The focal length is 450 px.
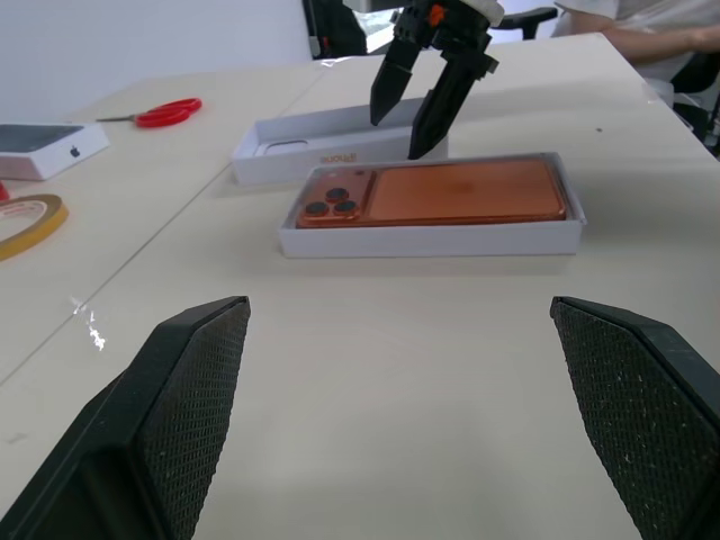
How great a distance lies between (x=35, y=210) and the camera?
393mm

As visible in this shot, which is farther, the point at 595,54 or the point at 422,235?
the point at 595,54

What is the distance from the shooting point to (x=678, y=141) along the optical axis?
13.04 inches

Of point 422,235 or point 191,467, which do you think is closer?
point 191,467

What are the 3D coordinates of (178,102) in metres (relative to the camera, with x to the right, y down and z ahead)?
(-0.251, -0.234, 0.609)

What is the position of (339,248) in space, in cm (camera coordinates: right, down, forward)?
(-1.3, -1.4, 26.9)

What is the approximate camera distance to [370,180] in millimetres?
298

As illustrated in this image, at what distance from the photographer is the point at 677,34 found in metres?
0.888

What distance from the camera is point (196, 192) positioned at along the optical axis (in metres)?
0.382

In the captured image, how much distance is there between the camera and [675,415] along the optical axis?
0.063m

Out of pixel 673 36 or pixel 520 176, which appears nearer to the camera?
pixel 520 176

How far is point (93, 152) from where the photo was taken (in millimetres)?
512

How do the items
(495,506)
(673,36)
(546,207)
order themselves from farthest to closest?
(673,36), (546,207), (495,506)

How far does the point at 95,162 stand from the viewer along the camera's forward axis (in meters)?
0.489

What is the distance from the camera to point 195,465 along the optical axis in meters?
0.071

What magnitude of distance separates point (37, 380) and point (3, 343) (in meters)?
0.051

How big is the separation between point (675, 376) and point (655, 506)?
0.069ft

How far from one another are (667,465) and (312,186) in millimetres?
266

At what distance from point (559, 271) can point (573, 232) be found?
0.023 meters

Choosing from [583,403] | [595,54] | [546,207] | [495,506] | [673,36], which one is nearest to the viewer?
[583,403]

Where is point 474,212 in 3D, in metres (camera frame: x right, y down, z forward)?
(0.065, -0.034, 0.251)

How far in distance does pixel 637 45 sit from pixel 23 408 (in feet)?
3.740
